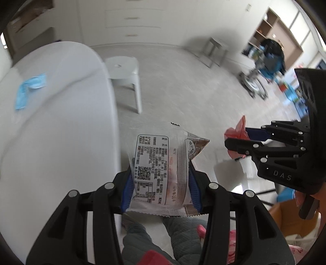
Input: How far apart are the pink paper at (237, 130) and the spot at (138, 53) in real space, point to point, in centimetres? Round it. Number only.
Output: 178
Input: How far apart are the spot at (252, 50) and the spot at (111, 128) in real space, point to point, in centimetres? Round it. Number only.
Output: 277
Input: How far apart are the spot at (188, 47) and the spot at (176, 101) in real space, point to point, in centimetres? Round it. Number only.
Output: 120
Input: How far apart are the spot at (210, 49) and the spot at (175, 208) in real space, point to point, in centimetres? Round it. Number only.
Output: 229
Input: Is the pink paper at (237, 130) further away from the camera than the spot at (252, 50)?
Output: No
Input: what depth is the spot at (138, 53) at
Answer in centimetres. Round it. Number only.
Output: 149
